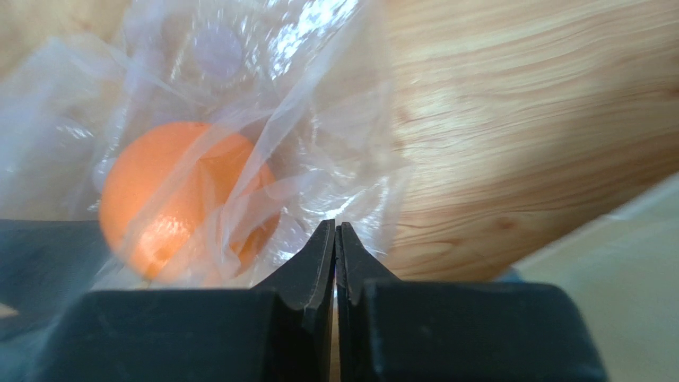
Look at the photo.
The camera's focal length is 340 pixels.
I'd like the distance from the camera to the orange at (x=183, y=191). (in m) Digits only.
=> 0.151
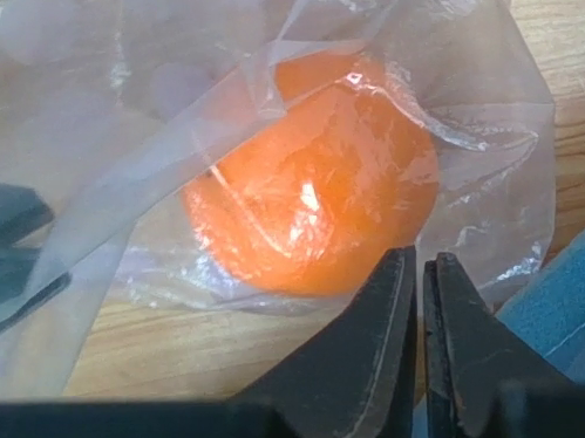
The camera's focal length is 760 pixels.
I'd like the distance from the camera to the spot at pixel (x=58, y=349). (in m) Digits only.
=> 0.324
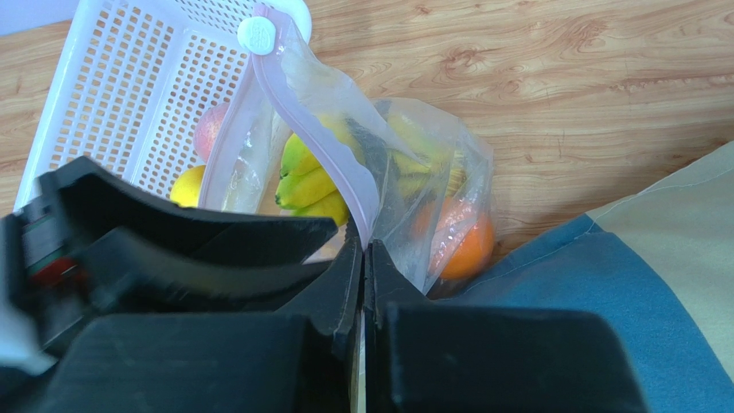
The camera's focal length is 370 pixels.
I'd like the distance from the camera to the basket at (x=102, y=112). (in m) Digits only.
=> 0.437
